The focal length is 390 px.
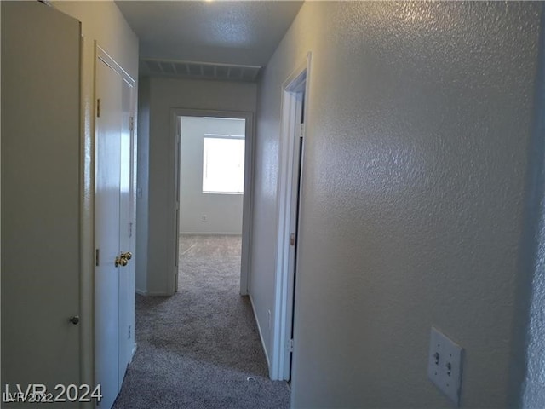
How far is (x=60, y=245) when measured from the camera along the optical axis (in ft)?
5.10

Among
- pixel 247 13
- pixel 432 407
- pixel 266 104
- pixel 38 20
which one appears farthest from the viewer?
pixel 266 104

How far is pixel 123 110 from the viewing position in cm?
235

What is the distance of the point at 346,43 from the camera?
4.64ft

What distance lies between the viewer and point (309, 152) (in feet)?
6.25

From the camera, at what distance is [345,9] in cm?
143

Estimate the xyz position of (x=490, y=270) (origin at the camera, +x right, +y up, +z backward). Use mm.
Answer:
(357, -108, -641)

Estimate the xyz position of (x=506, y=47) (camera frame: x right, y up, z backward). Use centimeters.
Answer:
(37, 25, -62)

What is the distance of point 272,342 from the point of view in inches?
105

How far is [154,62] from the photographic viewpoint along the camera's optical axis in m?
3.40

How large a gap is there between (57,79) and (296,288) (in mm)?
1447

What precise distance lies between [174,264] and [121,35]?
251 centimetres

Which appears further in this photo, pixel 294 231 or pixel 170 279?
pixel 170 279

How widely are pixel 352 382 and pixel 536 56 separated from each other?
1054 mm

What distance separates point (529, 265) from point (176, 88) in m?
3.94

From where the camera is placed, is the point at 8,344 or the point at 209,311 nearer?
the point at 8,344

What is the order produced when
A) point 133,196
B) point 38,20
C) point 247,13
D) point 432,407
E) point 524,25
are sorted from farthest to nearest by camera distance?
point 133,196 > point 247,13 > point 38,20 > point 432,407 > point 524,25

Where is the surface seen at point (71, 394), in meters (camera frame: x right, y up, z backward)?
(-0.85, -0.80, -1.65)

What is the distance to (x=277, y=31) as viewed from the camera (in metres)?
2.53

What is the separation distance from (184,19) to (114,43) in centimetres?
44

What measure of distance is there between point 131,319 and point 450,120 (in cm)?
266

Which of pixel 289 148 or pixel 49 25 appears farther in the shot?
pixel 289 148

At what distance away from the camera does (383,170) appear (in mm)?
1069
